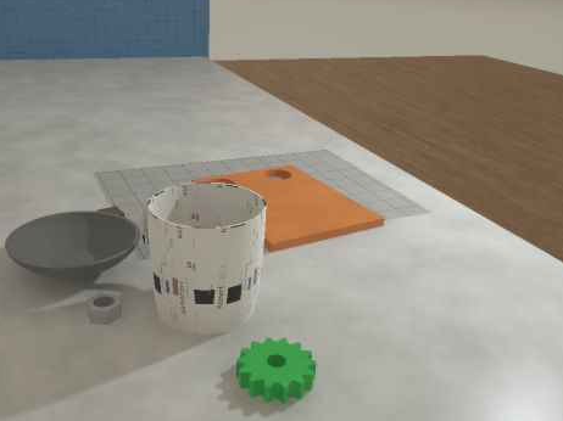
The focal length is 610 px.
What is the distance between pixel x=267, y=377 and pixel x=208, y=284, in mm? 87
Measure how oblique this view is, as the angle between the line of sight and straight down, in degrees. 66
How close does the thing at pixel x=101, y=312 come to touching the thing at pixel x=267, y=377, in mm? 116
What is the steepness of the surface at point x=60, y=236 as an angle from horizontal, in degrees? 37
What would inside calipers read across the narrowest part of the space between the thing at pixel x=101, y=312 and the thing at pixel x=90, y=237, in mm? 23
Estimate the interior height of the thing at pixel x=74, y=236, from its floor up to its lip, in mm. 27
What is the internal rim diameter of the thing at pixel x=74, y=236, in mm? 112
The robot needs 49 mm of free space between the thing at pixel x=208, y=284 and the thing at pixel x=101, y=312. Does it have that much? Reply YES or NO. NO.
